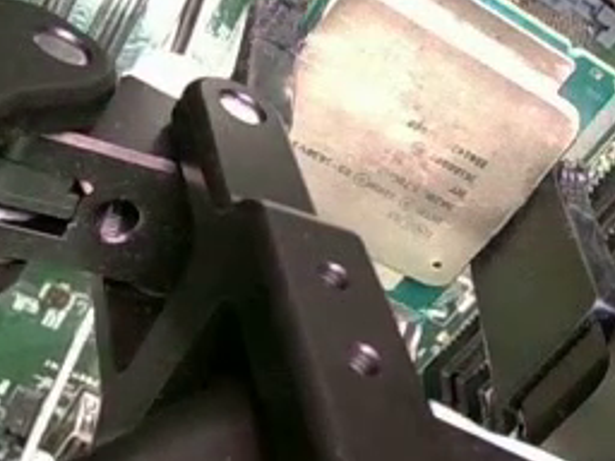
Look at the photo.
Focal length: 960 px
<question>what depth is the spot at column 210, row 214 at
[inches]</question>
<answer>Maybe 4.0 in.</answer>
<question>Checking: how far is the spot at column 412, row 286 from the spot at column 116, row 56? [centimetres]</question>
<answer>About 6.5 cm.</answer>
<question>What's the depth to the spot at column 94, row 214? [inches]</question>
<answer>The spot at column 94, row 214 sits about 4.3 in away.</answer>
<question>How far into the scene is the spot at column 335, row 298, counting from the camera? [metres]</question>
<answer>0.087 m or so.</answer>
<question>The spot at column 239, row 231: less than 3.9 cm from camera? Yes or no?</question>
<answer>no</answer>
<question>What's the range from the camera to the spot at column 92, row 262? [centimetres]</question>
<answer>Estimated at 11.1 cm.</answer>
